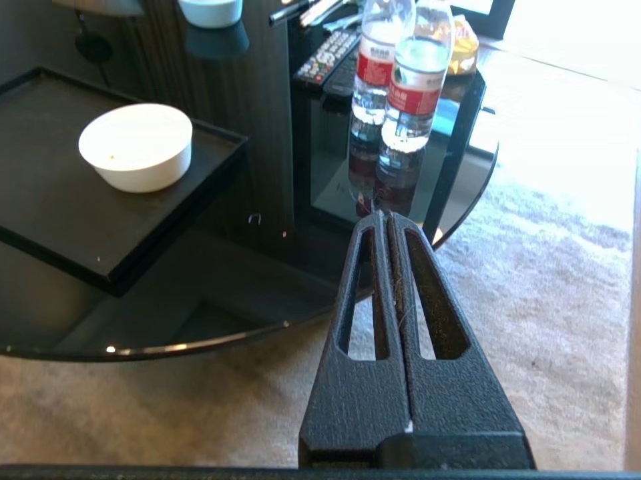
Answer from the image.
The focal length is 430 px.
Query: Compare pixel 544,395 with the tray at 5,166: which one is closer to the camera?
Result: tray at 5,166
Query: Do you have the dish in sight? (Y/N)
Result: Y.
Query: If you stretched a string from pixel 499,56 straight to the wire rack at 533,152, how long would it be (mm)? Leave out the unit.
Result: Not in frame.
